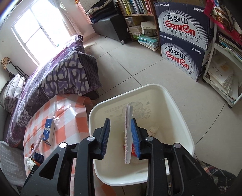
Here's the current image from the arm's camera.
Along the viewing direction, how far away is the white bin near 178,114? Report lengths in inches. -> Depth: 6.9 in.
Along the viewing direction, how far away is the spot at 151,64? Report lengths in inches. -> Depth: 26.0 in.
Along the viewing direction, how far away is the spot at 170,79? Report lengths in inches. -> Depth: 21.1 in.
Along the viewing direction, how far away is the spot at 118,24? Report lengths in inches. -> Depth: 30.4 in.
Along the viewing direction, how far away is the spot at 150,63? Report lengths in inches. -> Depth: 26.6 in.
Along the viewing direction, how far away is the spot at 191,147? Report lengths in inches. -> Depth: 4.9 in.
